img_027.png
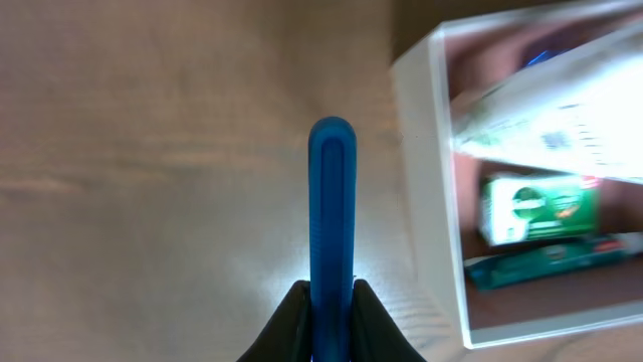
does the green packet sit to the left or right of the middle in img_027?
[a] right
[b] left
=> [a]
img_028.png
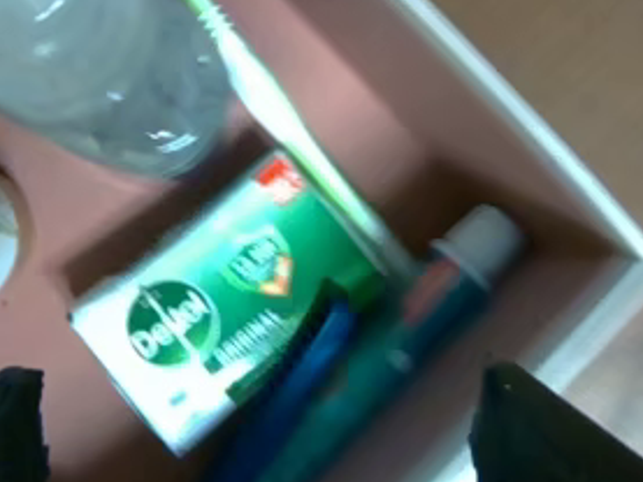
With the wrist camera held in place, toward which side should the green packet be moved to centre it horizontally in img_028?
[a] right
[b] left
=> [a]
